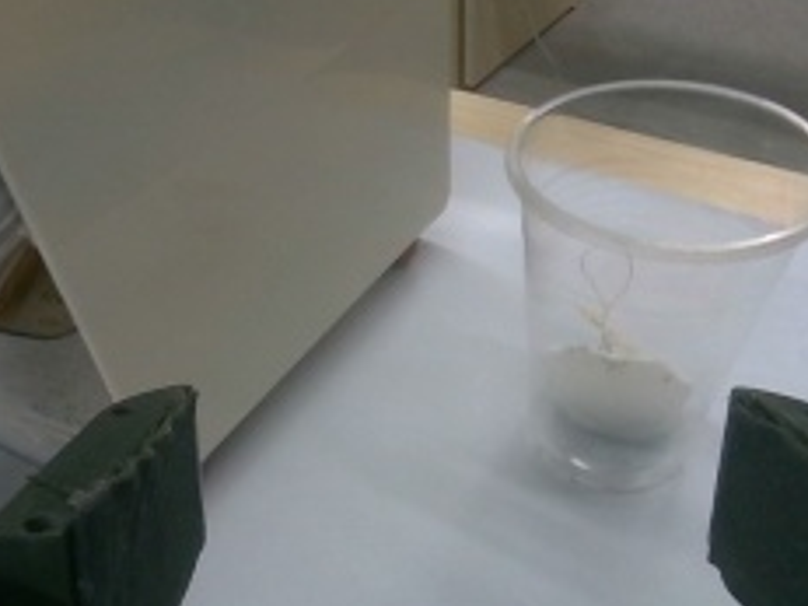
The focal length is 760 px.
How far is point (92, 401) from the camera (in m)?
0.19
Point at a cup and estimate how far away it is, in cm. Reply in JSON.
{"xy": [673, 176], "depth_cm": 20.0}
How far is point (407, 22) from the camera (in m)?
0.22
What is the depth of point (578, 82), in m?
1.72
